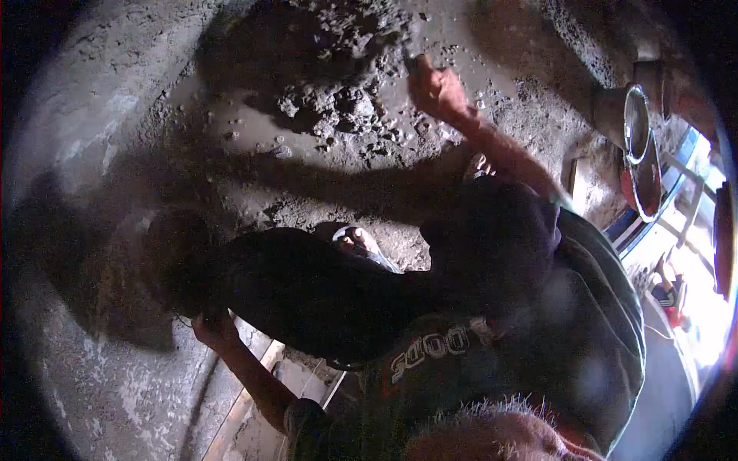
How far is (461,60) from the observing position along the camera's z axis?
381mm

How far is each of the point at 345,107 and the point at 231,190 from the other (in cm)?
38.5

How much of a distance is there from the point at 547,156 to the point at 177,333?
1.19 meters

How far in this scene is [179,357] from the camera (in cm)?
46.2

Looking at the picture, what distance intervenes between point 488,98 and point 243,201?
689 millimetres

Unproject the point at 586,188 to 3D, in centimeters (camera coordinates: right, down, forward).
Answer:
(76.3, -18.2, 55.5)

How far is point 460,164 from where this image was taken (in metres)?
0.53

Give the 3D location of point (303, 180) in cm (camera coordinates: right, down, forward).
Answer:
(-16.5, -14.8, 56.5)

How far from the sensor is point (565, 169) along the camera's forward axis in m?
0.53

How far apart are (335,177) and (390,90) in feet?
0.82

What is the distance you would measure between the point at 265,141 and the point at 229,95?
16.2 centimetres

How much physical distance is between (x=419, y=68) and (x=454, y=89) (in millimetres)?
63

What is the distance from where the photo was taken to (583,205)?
0.61 meters

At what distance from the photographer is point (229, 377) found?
1.982 ft

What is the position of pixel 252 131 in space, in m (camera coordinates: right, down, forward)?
(-0.281, -0.263, 0.479)

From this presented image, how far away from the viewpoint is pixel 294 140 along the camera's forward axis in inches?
19.79

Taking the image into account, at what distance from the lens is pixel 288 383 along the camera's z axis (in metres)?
0.91

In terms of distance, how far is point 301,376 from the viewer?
1002 millimetres
